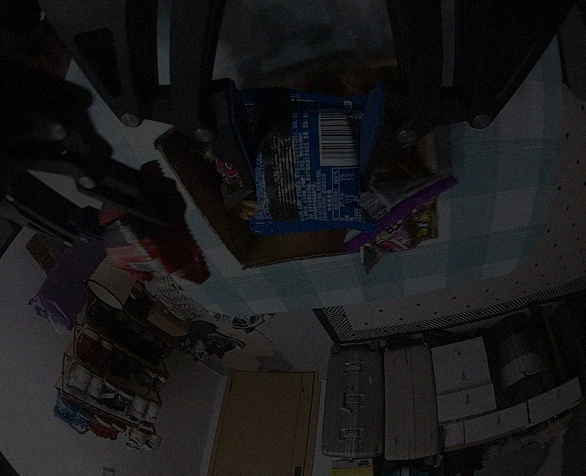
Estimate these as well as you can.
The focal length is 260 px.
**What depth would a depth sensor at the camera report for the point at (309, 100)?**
99 mm

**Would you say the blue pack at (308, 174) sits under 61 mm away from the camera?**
nope

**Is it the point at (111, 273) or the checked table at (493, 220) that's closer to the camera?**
the checked table at (493, 220)

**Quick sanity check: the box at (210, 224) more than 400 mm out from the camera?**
nope

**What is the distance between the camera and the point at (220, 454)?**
1591 mm

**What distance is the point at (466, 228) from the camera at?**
302 mm

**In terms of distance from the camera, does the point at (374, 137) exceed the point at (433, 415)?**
nope

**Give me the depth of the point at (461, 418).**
869 mm

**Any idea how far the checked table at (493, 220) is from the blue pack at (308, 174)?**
332 mm

